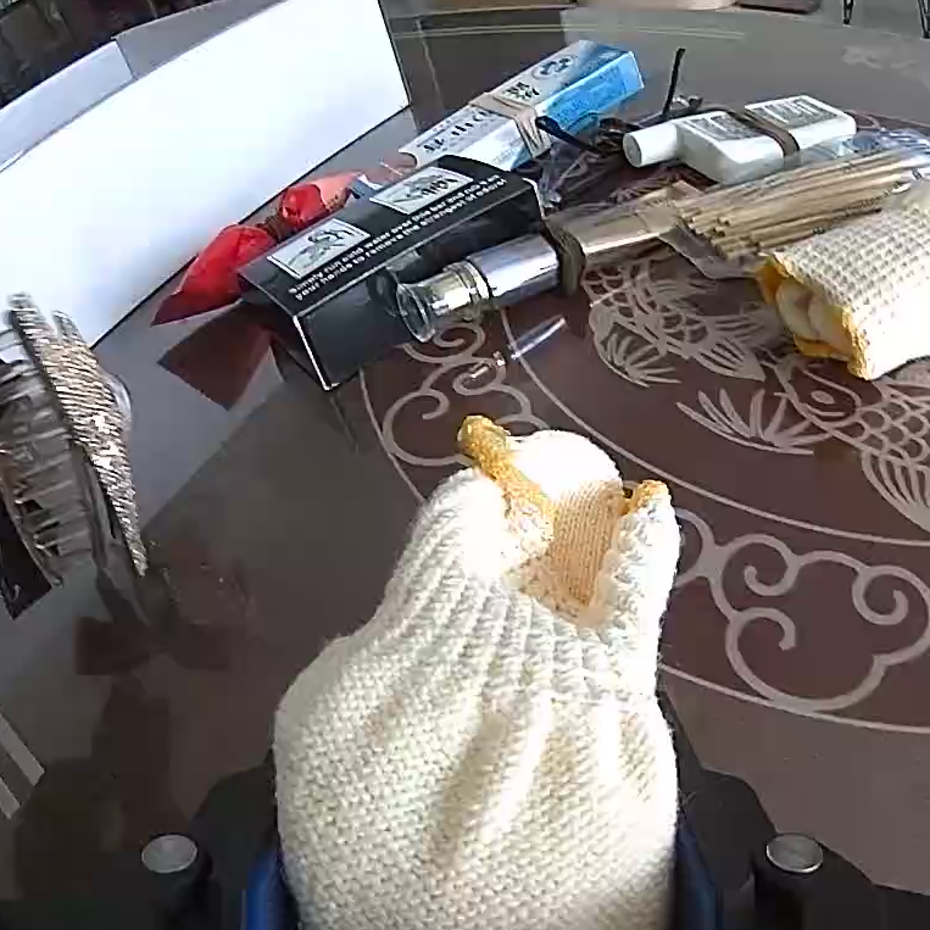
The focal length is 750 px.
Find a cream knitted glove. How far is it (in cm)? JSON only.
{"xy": [478, 784], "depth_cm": 8.3}
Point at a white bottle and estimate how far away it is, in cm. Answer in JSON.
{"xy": [722, 145], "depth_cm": 27.4}
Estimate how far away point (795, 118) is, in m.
0.290
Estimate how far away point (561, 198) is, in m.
0.298
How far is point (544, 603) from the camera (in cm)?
11.2
